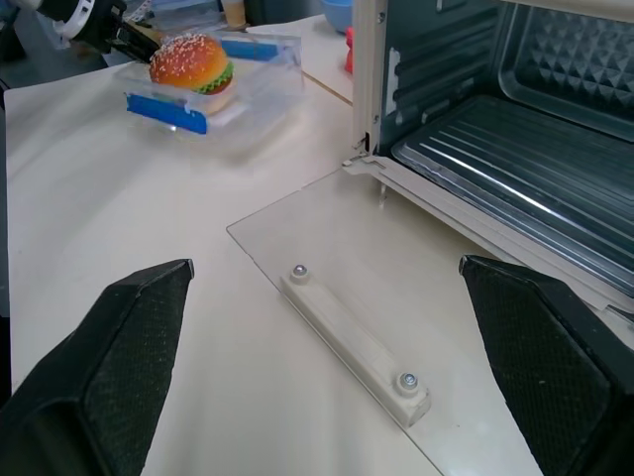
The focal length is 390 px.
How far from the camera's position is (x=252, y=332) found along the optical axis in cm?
26.5

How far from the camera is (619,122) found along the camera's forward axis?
1.140 ft

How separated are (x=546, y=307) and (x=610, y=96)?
0.384 metres

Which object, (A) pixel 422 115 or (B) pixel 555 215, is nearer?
(B) pixel 555 215

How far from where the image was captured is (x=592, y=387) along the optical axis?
0.192 feet

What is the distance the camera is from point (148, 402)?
0.239 ft

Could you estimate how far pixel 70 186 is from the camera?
1.288 ft

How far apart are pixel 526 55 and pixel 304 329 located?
1.116ft

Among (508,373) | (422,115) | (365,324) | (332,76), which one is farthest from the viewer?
(332,76)

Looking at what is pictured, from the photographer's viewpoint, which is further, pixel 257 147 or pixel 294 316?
pixel 257 147

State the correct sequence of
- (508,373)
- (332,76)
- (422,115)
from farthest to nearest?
(332,76), (422,115), (508,373)

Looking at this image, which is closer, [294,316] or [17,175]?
[294,316]

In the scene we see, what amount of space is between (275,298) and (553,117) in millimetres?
307

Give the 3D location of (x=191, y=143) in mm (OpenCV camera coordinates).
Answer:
(-132, -102, 432)

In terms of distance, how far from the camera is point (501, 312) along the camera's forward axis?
0.273 feet

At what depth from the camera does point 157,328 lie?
0.258 ft

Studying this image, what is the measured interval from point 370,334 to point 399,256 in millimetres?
85

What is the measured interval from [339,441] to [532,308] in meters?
0.175

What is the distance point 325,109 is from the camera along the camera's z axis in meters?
0.467

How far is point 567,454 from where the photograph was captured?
63 mm

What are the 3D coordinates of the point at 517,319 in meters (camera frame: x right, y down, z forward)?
(0.041, 0.017, 0.077)

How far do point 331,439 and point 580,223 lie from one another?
0.221m

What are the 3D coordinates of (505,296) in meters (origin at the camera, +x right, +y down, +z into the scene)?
(0.041, 0.013, 0.082)
